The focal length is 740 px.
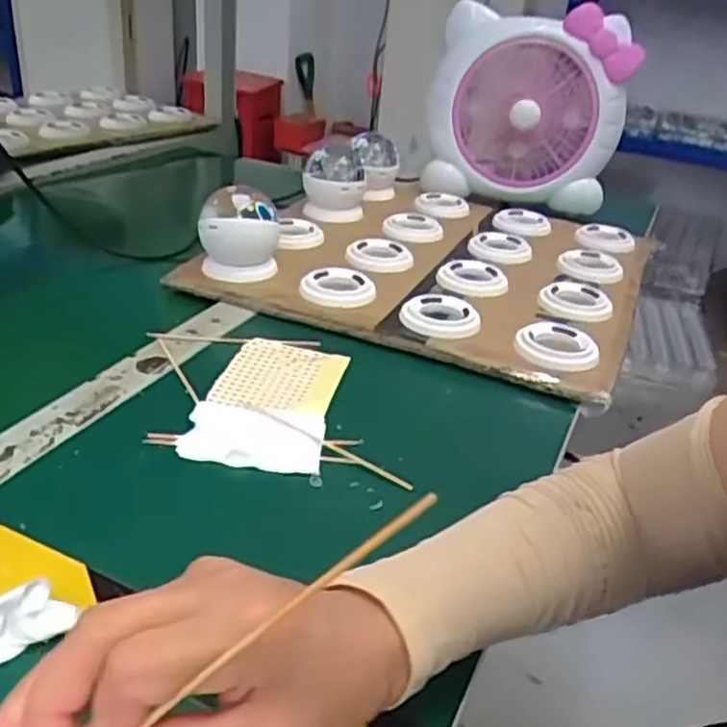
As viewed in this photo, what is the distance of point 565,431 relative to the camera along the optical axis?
1.886ft

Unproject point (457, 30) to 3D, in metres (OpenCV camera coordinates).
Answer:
(0.134, -0.477, 1.055)

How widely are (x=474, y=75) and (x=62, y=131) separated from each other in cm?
71.8

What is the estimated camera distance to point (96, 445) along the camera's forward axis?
49.0 centimetres

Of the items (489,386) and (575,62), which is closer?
(489,386)

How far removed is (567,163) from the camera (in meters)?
1.102

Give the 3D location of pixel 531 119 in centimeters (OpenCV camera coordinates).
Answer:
(23.5, -34.2, 103.3)

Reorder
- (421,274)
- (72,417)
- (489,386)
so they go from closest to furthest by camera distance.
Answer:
(72,417) < (489,386) < (421,274)

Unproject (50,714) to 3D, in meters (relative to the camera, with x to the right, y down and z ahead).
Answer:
(-0.092, 0.103, 0.216)

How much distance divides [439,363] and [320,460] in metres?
0.177

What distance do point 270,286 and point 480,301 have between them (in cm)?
21.5

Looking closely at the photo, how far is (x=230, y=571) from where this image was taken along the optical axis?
24.3 centimetres

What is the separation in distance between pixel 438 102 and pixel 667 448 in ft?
2.910

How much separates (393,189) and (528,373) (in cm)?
52.9

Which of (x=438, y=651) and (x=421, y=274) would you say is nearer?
(x=438, y=651)

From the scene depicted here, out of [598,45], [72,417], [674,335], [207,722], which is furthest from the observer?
[674,335]

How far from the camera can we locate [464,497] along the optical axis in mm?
527

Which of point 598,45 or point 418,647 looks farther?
point 598,45

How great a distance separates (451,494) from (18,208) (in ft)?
2.612

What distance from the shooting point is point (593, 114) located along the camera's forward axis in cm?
107.0

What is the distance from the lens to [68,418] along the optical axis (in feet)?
1.699

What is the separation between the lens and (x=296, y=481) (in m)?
0.483

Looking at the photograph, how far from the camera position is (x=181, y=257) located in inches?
33.49
